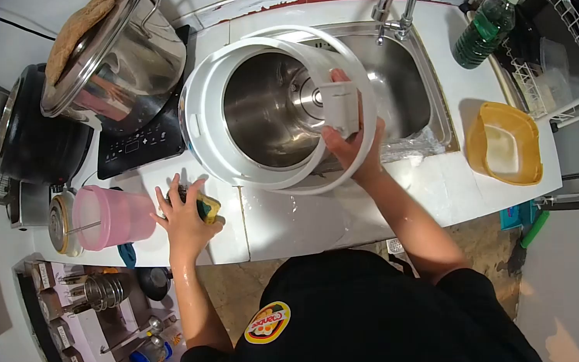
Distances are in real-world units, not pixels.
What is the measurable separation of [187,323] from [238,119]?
0.362 m

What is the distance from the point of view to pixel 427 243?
277mm

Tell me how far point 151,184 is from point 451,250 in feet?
1.944

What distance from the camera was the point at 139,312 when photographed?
109.3 cm

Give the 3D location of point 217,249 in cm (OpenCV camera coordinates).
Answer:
(-14.2, 13.4, 44.2)

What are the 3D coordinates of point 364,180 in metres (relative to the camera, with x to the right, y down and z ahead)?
(0.098, 0.000, 0.300)

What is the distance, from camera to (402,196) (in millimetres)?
291

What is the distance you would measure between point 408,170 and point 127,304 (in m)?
1.345

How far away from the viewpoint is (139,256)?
469 mm

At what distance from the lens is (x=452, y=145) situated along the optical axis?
0.399 metres

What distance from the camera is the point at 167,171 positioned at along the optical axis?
1.575 feet

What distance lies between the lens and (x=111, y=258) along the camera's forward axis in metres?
0.762

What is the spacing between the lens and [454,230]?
114.8 centimetres

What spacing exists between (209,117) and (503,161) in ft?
1.971

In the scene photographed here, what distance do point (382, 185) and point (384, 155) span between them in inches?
5.73

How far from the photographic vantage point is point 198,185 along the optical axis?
0.421 meters

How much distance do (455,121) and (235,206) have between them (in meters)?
0.491

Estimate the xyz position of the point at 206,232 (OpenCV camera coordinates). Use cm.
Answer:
(-14.1, 8.6, 38.1)
